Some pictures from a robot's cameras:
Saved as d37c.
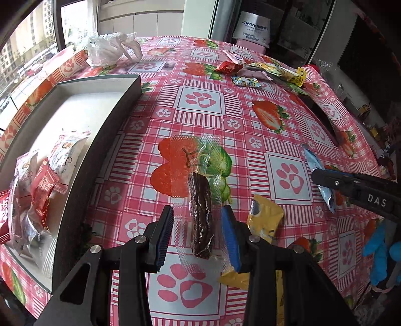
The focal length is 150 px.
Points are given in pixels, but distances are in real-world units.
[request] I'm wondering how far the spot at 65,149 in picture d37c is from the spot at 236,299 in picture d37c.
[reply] 227 mm.
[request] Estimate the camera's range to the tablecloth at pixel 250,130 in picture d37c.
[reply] 199 mm.
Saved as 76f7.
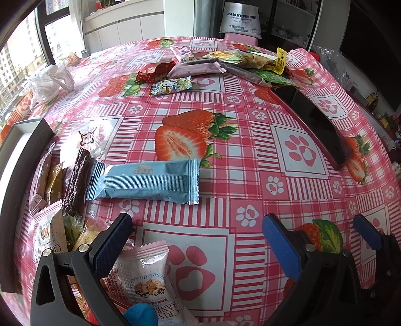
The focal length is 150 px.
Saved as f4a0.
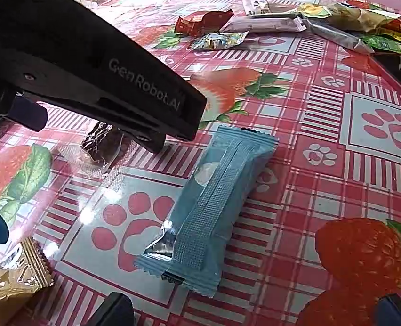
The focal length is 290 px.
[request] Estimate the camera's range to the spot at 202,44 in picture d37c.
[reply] 384 mm.
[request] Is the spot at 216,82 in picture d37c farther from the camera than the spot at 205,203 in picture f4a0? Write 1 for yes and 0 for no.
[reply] 1
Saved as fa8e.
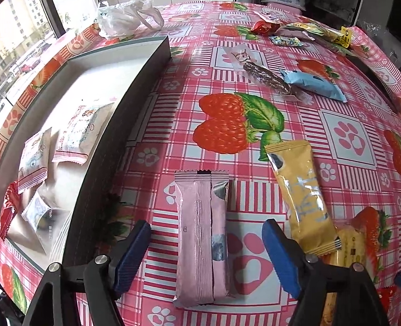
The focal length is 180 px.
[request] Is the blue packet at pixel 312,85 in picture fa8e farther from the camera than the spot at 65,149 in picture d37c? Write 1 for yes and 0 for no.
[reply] 1
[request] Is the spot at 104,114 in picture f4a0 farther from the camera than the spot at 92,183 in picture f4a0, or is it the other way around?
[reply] The spot at 92,183 in picture f4a0.
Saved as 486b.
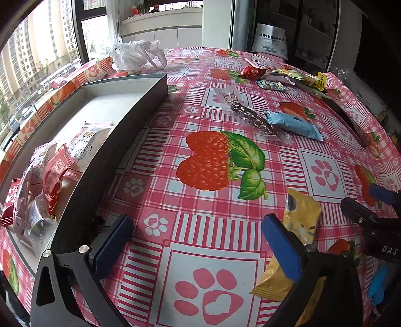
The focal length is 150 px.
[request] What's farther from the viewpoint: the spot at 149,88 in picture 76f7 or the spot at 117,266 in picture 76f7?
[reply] The spot at 149,88 in picture 76f7.
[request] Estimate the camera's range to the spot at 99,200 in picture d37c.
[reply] 126 mm.
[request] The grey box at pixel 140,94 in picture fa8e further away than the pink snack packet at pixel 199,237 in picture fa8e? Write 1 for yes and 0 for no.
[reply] 1
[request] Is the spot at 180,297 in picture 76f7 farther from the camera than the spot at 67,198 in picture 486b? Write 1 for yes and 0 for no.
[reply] 0
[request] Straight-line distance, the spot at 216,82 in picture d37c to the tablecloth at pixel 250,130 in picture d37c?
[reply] 125 mm.
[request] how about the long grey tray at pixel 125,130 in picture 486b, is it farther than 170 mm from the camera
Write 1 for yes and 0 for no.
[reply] 0
